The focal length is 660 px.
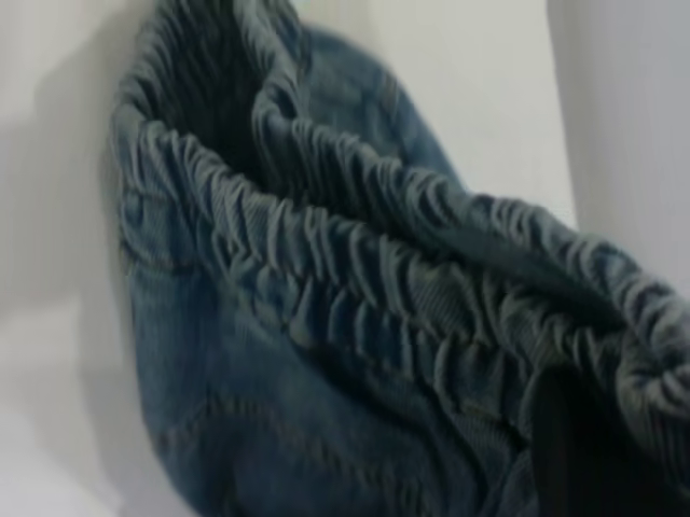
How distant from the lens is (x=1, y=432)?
278mm

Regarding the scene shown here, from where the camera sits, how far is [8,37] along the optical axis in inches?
10.35

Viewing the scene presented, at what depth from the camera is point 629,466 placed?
95mm

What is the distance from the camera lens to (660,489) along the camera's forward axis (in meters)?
0.092

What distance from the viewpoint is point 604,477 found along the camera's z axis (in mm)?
90

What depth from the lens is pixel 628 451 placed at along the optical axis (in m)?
0.100

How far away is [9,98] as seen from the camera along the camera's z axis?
0.265 meters

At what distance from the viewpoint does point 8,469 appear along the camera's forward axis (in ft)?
0.923

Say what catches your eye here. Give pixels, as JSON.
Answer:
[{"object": "ruffled waistband", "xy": [356, 292]}]
